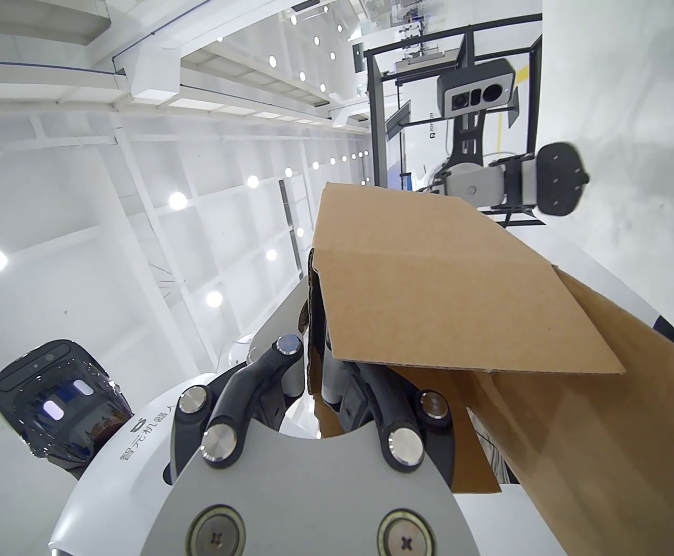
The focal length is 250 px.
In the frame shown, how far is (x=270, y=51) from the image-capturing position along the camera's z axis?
418.0 cm

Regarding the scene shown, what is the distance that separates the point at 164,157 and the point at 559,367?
14.324ft

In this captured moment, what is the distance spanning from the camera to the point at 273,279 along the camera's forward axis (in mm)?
5071

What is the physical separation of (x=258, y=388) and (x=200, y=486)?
0.026 metres

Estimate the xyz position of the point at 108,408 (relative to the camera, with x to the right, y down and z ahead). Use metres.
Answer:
(-0.366, 0.235, 0.415)

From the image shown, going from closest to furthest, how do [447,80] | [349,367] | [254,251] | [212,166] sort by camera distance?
[349,367], [447,80], [212,166], [254,251]

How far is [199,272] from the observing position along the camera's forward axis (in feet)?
12.581

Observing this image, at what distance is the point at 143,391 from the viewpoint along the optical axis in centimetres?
318.8

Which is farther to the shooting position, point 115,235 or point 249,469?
point 115,235

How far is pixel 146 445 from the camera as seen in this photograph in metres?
0.266

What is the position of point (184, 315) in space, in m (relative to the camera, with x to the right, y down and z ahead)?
(-1.991, 0.635, 3.604)

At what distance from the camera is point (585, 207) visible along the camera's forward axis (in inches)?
12.09

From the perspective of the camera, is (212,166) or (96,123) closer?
(96,123)

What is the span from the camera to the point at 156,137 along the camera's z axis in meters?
3.360

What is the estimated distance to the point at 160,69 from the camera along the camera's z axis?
281.3cm

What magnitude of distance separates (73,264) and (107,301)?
1.774 feet

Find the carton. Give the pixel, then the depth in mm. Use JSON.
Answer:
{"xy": [446, 285], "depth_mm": 84}

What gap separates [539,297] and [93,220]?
3.894 metres
